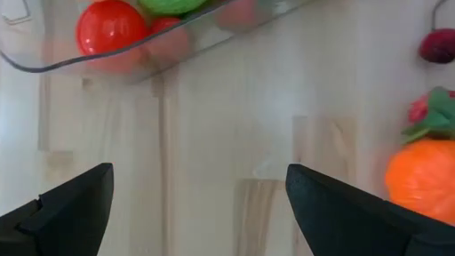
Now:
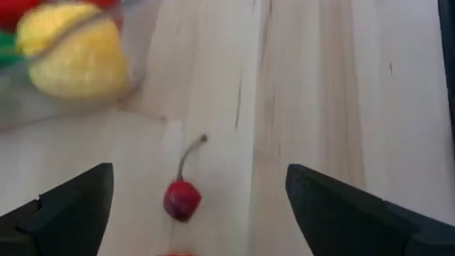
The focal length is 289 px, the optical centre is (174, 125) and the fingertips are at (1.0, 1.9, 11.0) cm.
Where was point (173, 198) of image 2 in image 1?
[439, 43]
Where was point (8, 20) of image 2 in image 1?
out of view
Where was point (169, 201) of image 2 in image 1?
[434, 47]
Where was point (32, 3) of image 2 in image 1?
out of view
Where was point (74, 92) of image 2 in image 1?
out of view
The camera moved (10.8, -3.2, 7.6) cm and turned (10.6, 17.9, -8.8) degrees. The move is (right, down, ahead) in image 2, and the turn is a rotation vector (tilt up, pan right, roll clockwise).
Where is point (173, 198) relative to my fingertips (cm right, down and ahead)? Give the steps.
In image 1: (439, 43)
Lens distortion: small
Corrected for the turn = (439, 43) rotated by (-10.6, -17.9, 8.8) degrees = (307, 135)
Disparity in x = 307 − 173 = 134 px
Pixels from centre = 307 − 174 = 133 px
Depth = (focal length × move right − pixels from centre × move ahead) / disparity = (289 × 10.8 − 133 × 7.6) / 134 = (3121.2 − 1010.8) / 134 = 2110.4 / 134 = 15.7 cm
Right of the camera = (x − centre x) × depth / focal length = (173 − 174) × 15.7 / 289 = -0.1 cm
Down from the camera = (y − centre y) × depth / focal length = (198 − 125) × 15.7 / 289 = 4.0 cm
From the fingertips = (right, down, depth) − fingertips = (-0.1, 4.0, 15.7) − (1.0, 1.9, 11.0) = (-1.1, 2.1, 4.7) cm
Would closing now pinch that exact spot? no
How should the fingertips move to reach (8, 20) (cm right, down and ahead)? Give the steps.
In image 1: out of view, so can't triangulate
Estimated depth ≈ 15.3 cm
Right of the camera ≈ -8.9 cm
Down from the camera ≈ -5.7 cm
From the fingertips = (right, down, depth) − fingertips = (-8.9, -5.7, 15.3) − (1.0, 1.9, 11.0) = (-9.9, -7.6, 4.3) cm
Would closing now pinch that exact spot? no
